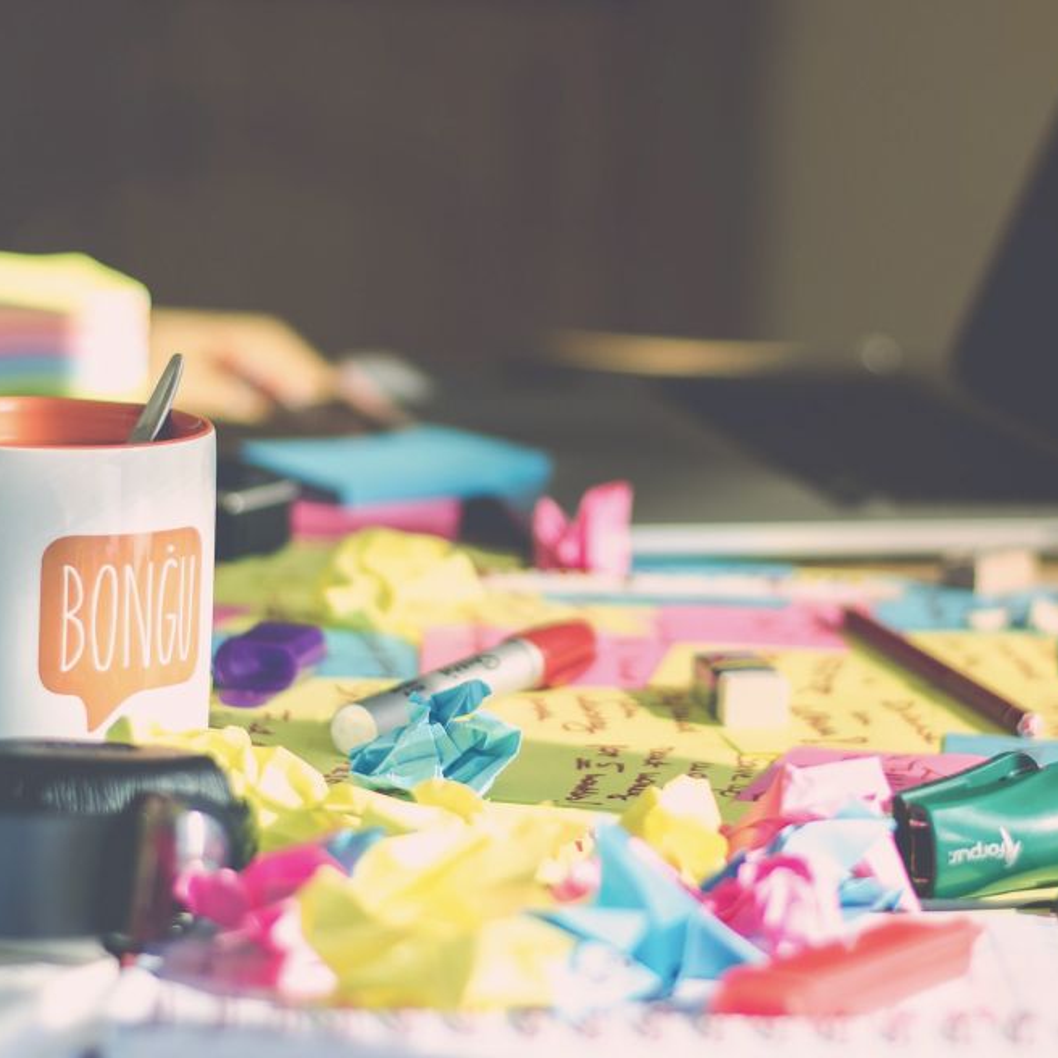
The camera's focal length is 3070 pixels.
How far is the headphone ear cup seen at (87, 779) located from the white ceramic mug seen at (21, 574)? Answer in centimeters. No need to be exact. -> Around 7cm, point to point.
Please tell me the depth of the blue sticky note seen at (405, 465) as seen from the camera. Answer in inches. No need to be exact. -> It's roughly 42in from the lens.
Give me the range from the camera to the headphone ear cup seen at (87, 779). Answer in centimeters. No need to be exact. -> Roughly 67cm from the viewpoint.
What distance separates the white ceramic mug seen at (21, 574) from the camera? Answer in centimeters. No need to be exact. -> Close to 73cm.
